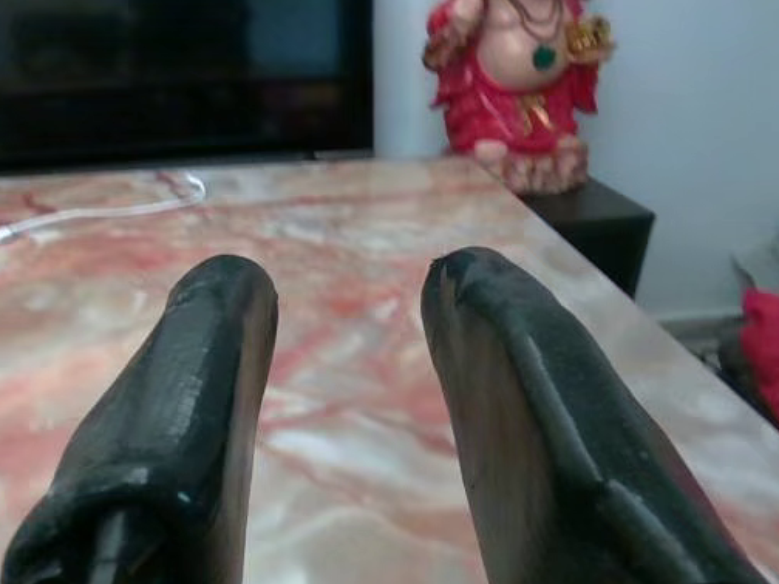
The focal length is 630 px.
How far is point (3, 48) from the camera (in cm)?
89.6
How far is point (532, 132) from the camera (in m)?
0.927
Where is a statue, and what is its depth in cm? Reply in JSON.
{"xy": [517, 53], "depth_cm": 92.2}
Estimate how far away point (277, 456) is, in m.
0.306
